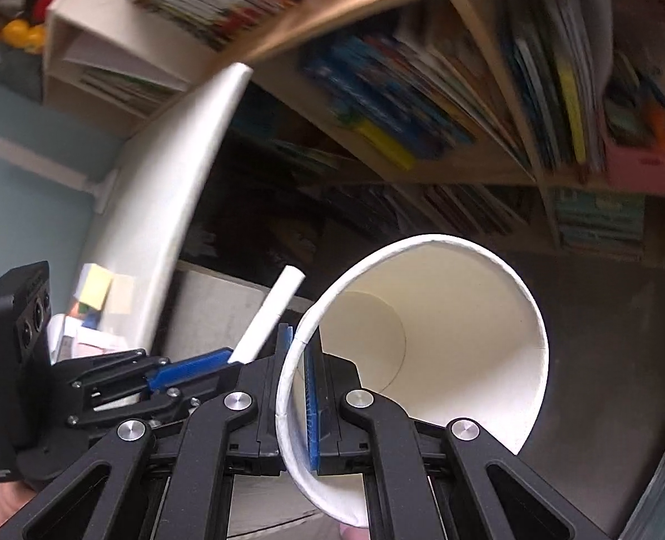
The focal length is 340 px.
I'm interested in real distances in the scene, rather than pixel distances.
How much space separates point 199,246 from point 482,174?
511 millimetres

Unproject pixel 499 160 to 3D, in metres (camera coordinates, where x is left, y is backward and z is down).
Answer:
(-0.280, -0.499, -0.173)

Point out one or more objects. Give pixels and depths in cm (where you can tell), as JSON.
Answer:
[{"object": "white paper cup", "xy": [460, 332], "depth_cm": 13.8}, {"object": "pink basket", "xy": [655, 166]}]

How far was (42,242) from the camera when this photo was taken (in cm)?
66.9

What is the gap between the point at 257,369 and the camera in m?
0.10

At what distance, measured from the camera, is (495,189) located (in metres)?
0.70

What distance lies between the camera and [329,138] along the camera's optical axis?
25.20 inches

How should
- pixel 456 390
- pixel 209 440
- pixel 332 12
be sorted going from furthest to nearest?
pixel 332 12
pixel 456 390
pixel 209 440

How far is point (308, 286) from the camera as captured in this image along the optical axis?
32.41 inches

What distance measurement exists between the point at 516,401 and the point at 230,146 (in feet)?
2.47

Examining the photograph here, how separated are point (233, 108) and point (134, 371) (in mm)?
282

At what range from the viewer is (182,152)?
1.198 feet

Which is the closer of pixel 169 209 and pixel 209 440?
pixel 209 440

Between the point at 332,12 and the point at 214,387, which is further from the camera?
the point at 332,12

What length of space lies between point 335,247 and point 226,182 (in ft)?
1.02

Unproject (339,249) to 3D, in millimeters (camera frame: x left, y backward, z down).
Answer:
(-18, -878, -52)

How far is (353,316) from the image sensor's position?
154 mm

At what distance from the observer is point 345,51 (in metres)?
0.40
